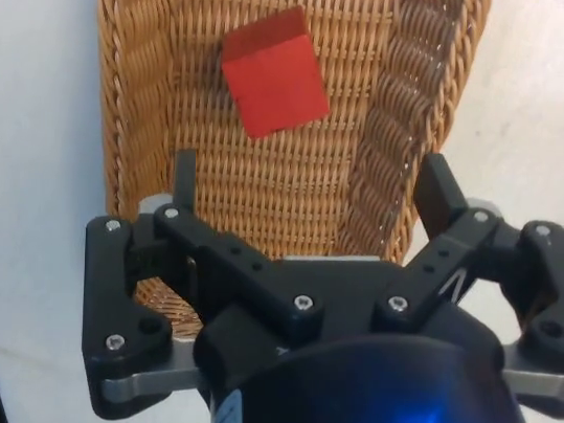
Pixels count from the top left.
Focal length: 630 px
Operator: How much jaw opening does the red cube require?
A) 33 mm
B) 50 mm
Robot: B) 50 mm
